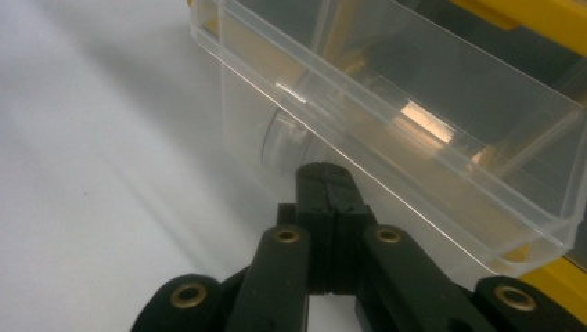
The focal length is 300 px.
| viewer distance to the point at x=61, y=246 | 14 cm |
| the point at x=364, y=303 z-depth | 7 cm |
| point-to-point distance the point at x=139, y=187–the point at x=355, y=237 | 13 cm |
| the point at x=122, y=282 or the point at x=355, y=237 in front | The point at x=355, y=237 |
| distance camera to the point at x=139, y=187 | 16 cm |
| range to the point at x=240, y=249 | 15 cm |
